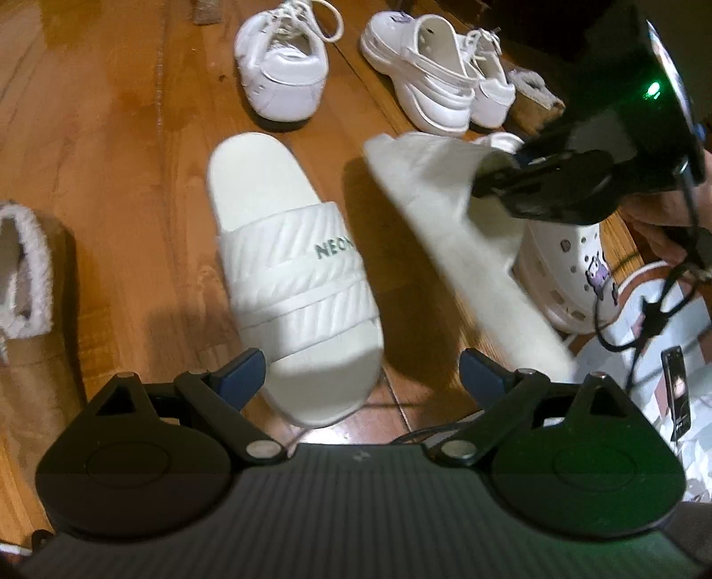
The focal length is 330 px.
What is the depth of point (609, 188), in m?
0.116
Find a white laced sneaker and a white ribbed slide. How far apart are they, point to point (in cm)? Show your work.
White laced sneaker: at (273, 65), depth ≈ 26.4 cm
White ribbed slide: at (302, 302), depth ≈ 19.4 cm
Offset across the image ≈ 22.6 cm
Depth offset = 26.4 - 19.4 = 7.0 cm
Distance = √(offset across the image² + depth offset²) = √(22.6² + 7.0²) = 23.7 cm
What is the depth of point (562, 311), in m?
0.293
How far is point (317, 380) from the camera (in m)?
0.192
